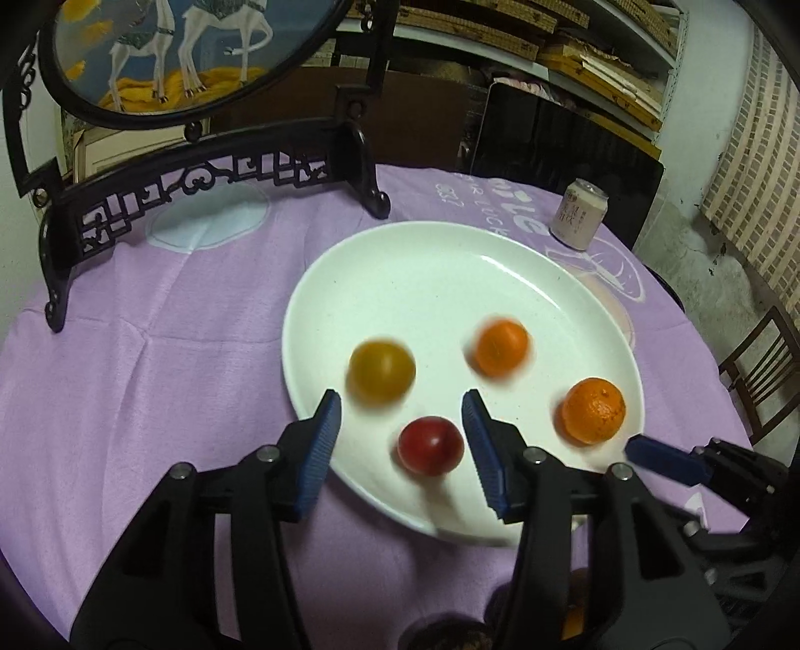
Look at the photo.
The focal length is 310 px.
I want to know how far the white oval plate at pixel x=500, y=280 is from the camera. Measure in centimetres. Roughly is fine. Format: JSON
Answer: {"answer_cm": 27}
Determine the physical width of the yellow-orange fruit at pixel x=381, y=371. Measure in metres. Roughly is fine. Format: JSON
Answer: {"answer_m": 0.04}
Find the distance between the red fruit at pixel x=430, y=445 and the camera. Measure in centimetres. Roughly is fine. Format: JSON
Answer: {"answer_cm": 13}
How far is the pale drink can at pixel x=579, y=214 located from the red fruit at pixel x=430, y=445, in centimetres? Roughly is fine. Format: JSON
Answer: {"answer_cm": 36}
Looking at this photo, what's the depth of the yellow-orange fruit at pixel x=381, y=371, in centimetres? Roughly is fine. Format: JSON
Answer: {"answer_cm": 15}
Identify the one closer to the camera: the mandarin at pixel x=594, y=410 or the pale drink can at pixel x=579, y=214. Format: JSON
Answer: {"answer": "mandarin"}
